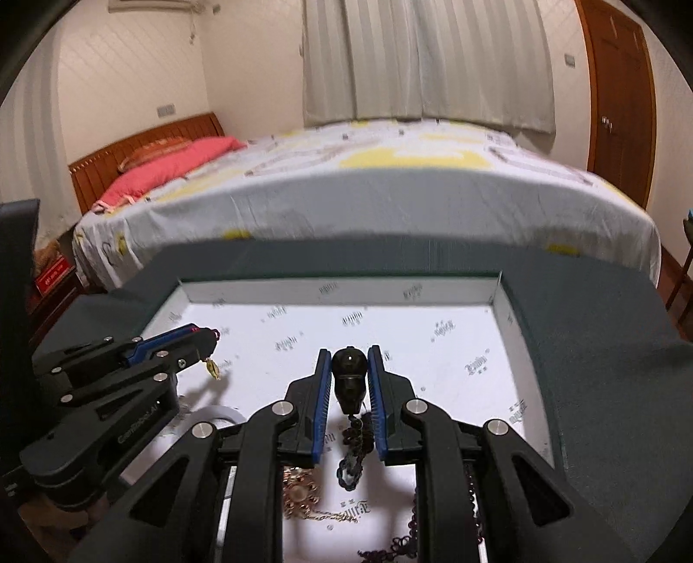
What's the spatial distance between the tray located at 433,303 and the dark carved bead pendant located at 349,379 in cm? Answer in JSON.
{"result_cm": 13.6}
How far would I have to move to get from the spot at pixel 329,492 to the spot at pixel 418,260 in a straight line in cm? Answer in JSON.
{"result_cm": 26.4}
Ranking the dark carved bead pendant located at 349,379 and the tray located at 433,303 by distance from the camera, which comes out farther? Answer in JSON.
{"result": "tray"}
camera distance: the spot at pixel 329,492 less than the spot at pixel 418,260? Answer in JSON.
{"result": true}
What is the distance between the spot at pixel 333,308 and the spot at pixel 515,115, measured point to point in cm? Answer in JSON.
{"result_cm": 174.8}
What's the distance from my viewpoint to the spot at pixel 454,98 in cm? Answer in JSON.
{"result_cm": 118.3}
